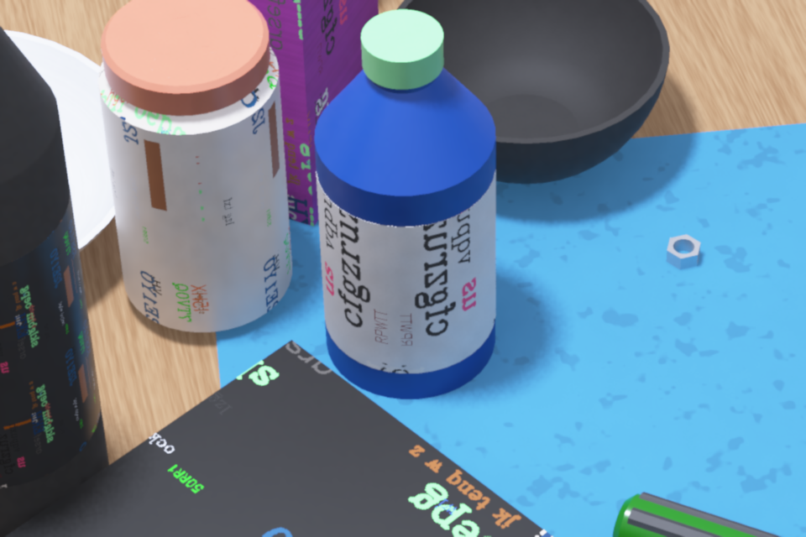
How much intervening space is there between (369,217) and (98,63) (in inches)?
10.41

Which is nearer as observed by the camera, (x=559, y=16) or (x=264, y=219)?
(x=264, y=219)

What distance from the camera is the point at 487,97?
123.6cm

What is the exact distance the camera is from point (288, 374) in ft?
3.59

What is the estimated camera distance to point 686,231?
3.869ft

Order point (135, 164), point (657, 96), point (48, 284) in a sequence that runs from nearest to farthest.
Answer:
point (48, 284)
point (135, 164)
point (657, 96)

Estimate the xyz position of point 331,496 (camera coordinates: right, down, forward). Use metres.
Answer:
(-0.027, 0.085, 1.049)

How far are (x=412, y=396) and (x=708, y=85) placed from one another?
0.23m

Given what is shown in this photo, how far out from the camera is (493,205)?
1.07 metres

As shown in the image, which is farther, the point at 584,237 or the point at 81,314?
the point at 584,237

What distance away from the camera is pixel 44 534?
1.04m

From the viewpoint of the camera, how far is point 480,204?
1.06 m

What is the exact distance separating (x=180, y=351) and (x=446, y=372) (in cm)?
11.2

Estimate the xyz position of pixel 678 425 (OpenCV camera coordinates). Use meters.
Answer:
(0.108, 0.062, 1.101)

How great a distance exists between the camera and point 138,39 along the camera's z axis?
1.07m

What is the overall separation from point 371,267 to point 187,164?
3.16 inches

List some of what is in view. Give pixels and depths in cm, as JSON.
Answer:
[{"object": "bottle", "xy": [407, 217], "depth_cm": 104.5}, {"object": "jar", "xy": [196, 161], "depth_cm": 107.0}]

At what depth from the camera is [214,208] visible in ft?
3.57
